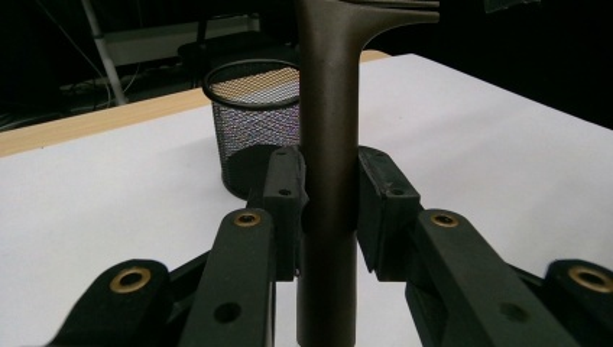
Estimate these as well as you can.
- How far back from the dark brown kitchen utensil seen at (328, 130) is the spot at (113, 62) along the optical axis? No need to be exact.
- The gap is 136 centimeters.
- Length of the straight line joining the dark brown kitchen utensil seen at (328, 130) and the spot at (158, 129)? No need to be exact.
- They're about 34 centimeters apart.
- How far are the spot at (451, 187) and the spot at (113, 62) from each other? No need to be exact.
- Approximately 163 centimeters.
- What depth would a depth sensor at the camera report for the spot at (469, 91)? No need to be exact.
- It's about 48 centimeters away.
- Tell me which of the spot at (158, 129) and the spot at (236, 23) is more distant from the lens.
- That would be the spot at (236, 23).
